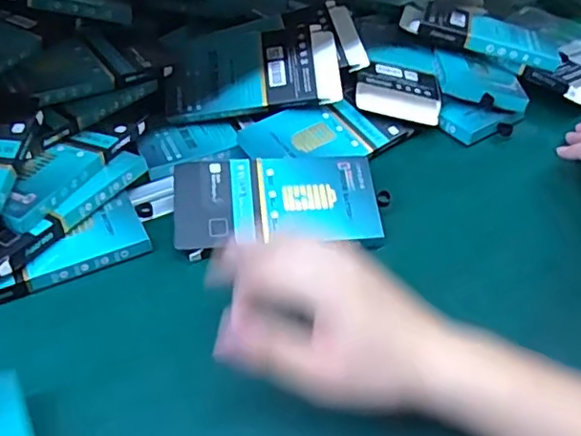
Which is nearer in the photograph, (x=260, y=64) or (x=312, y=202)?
(x=312, y=202)

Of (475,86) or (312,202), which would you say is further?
(475,86)

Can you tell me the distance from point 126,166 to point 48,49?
13.4 cm

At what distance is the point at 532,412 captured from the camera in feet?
0.982

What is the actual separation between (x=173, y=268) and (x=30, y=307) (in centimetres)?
10.0

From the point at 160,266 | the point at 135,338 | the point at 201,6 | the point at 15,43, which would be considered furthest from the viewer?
the point at 201,6

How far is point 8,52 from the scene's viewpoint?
0.484 m

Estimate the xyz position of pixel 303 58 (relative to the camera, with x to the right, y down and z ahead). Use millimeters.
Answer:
(11, -140, 536)

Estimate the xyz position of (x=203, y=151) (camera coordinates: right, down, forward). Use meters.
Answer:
(-0.075, -0.057, 0.517)

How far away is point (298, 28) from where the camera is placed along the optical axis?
552 mm

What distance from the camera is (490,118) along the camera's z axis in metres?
0.554

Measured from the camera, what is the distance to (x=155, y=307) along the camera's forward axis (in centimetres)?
41.1

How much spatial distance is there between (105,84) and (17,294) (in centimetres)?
19.3

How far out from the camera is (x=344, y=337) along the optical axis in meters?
0.316

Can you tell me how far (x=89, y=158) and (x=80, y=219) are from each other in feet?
0.175

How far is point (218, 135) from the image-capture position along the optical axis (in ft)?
1.741

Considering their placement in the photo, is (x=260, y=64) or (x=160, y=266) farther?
(x=260, y=64)

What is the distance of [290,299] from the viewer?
1.090ft

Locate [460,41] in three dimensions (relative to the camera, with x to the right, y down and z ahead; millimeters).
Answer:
(163, -169, 589)

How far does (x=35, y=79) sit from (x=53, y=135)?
0.047m

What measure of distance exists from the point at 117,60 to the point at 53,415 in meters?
0.307

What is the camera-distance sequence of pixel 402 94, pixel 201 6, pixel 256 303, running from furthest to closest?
1. pixel 201 6
2. pixel 402 94
3. pixel 256 303

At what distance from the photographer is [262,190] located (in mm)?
464
